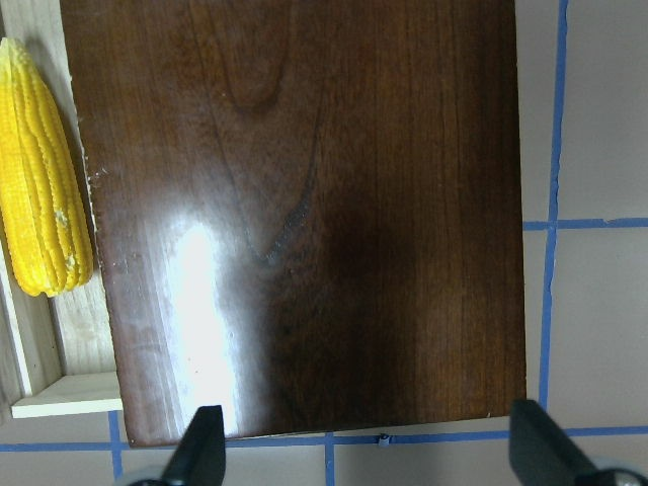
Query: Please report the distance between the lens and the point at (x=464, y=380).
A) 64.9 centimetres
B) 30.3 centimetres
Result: B) 30.3 centimetres
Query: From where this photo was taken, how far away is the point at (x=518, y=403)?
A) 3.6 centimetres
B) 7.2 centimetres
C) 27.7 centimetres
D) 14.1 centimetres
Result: D) 14.1 centimetres
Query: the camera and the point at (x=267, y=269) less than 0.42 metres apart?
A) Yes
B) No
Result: A) Yes
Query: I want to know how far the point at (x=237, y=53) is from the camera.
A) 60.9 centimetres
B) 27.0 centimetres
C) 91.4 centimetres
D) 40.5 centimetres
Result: B) 27.0 centimetres
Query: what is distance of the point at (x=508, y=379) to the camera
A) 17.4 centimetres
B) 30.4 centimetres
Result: B) 30.4 centimetres
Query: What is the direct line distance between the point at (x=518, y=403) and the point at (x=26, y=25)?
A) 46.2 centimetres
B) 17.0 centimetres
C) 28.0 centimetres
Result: A) 46.2 centimetres
